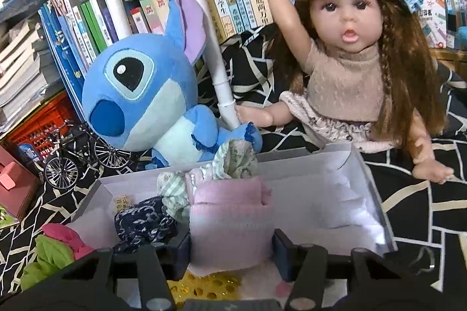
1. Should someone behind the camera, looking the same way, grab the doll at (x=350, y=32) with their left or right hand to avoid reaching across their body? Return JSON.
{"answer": "right"}
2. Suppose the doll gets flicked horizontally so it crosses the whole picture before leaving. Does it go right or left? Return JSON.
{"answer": "left"}
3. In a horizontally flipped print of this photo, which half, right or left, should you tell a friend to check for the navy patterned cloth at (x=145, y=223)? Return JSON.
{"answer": "right"}
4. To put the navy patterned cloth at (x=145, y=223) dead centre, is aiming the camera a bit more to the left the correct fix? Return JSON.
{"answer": "yes"}
